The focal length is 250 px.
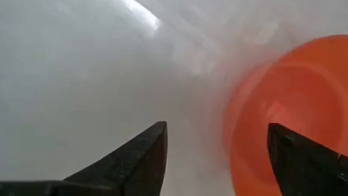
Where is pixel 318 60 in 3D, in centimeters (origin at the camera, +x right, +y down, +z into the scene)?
(10.2, -2.6, 16.5)

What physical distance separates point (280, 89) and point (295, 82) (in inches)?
0.48

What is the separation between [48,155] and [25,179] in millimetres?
20

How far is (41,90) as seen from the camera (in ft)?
0.504

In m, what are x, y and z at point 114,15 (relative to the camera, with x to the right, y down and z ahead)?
(-0.036, -0.050, 0.153)

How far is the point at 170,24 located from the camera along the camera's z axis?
15.8 centimetres

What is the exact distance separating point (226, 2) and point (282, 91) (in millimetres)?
72

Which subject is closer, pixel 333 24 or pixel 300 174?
pixel 300 174

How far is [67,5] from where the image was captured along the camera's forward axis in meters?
0.149

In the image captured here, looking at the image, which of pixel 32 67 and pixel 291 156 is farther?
pixel 32 67

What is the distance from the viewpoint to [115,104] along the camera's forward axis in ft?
0.524

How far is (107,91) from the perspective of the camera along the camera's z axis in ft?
0.519

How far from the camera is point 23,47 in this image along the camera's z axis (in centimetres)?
15.0

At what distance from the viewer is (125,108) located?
0.528ft

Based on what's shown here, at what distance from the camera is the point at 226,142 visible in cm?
17.2

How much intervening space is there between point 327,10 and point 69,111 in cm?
18.9

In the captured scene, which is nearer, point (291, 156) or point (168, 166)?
point (291, 156)
